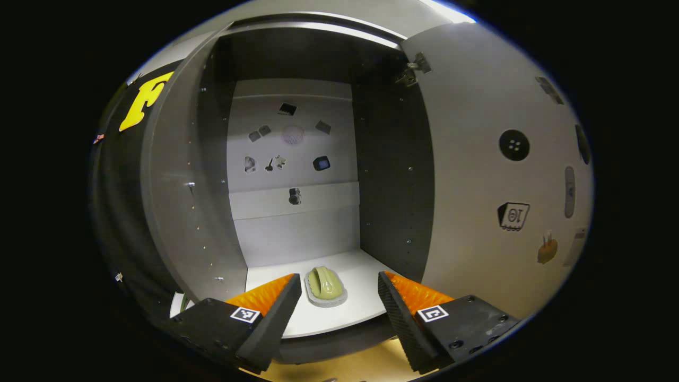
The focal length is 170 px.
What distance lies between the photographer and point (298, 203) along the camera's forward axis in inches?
17.20

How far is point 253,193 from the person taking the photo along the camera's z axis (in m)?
0.391

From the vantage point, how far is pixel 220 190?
0.300 metres

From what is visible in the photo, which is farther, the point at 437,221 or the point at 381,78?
the point at 381,78

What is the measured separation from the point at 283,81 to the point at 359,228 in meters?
0.566

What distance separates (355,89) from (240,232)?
1.874ft

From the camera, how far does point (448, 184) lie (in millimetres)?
212

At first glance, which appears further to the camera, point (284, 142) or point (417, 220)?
point (284, 142)

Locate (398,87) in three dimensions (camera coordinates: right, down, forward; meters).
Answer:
(0.125, -0.247, 0.269)

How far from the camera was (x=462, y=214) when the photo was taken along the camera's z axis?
0.191 meters

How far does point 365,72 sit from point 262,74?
291 millimetres

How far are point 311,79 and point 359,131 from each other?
253 millimetres

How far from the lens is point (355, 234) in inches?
19.95

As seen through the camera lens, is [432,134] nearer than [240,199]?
Yes

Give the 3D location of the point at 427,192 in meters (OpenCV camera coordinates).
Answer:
(0.150, -0.002, 0.258)

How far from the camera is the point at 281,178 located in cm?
42.0

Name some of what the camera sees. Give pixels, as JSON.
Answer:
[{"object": "cabinet door", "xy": [493, 175]}, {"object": "open cabinet", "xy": [185, 185]}]

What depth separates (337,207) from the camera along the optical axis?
0.476m
